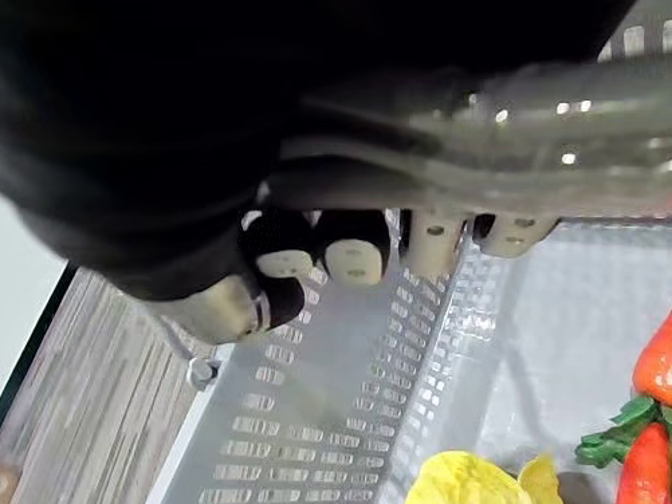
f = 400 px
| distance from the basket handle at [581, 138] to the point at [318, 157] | 39mm |
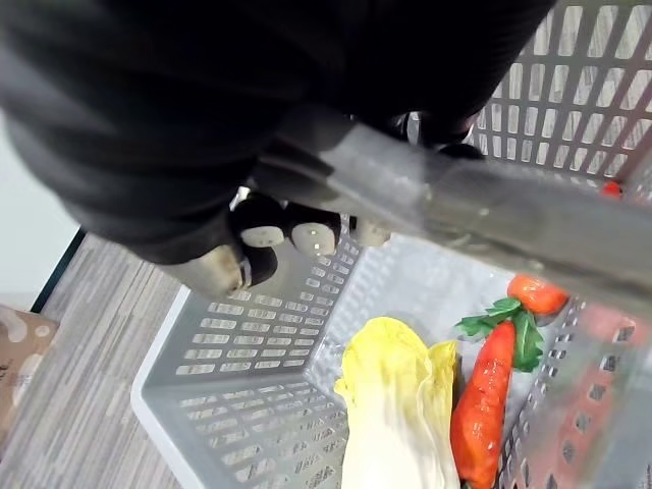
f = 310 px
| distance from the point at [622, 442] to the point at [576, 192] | 102mm |
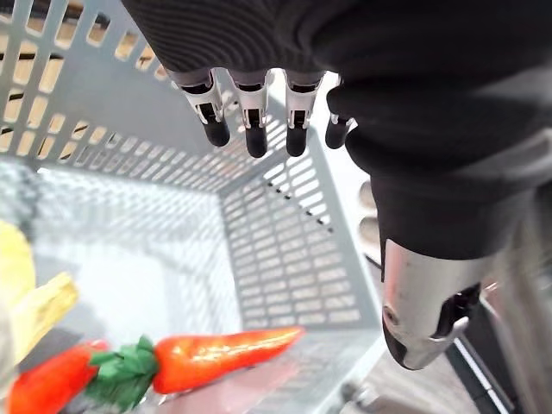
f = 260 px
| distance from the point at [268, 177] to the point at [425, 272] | 287mm |
